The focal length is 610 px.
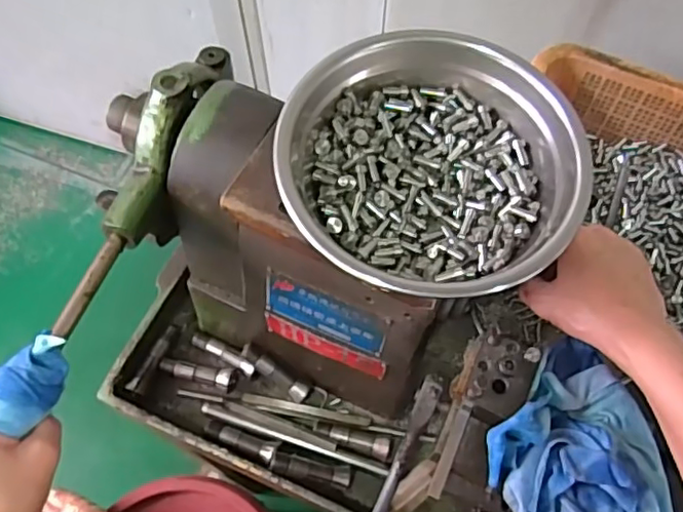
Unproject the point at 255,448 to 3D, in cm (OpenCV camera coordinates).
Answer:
(-8.1, 18.3, 58.6)

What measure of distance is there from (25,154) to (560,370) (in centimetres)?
152.3

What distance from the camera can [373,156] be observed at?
14.74 inches

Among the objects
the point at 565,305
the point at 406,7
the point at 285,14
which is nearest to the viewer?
the point at 565,305

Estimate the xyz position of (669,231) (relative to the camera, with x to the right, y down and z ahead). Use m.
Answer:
(0.338, -0.025, 0.618)

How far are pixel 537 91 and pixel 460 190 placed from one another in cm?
7.3

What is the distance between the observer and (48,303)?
4.741 feet

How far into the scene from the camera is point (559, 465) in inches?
14.48

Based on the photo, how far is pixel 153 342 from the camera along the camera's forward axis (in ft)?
2.073

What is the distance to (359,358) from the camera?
505 millimetres

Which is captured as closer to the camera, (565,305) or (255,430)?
(565,305)

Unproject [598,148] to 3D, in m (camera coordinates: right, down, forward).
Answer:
(0.291, -0.122, 0.685)

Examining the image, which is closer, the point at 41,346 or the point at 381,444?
the point at 41,346

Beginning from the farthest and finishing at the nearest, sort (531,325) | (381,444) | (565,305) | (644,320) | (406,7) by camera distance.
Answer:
(406,7), (381,444), (531,325), (565,305), (644,320)

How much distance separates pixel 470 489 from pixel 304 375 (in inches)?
9.14

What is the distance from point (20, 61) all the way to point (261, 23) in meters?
0.713

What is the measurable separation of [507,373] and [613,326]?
69mm

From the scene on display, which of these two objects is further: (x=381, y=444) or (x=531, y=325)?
(x=381, y=444)

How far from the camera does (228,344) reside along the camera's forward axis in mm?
629

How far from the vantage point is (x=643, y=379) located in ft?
1.109

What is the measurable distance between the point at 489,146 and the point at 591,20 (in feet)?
1.463

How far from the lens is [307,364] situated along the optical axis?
612 millimetres

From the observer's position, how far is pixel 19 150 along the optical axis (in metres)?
1.578
